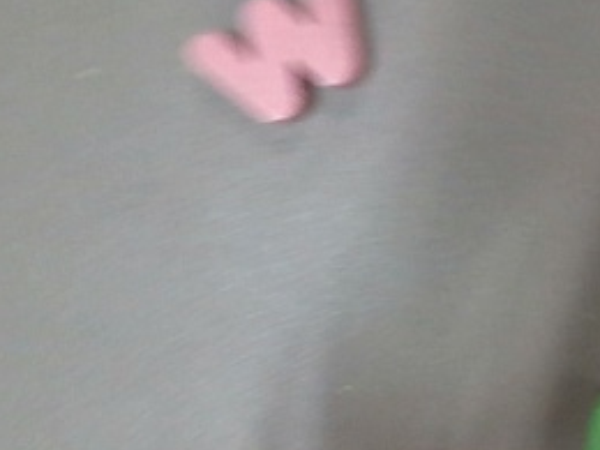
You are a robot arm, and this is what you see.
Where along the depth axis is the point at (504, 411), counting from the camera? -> 18.8 cm.
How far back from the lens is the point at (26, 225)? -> 20.8 cm.
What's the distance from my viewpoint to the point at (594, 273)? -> 18.2 cm.
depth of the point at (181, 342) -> 20.3 cm.
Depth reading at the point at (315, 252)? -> 19.5 cm.
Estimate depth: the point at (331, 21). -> 18.4 cm.
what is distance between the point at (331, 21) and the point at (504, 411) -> 8.9 cm.
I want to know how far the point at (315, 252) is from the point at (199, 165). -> 3.1 cm.
